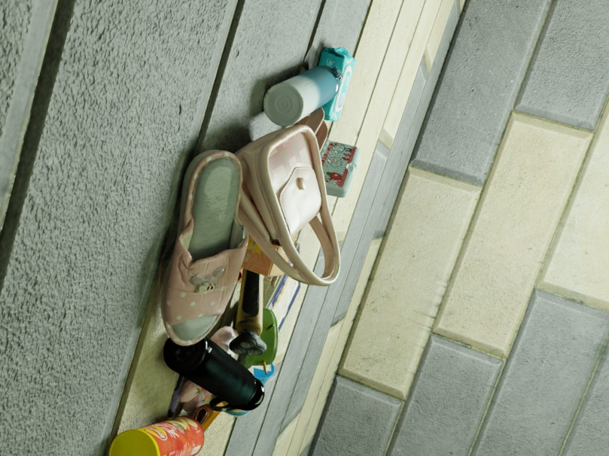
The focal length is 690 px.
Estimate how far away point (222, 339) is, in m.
1.145
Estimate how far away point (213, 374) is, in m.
1.038
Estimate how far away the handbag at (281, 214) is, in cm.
99.3
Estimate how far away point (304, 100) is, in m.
1.067
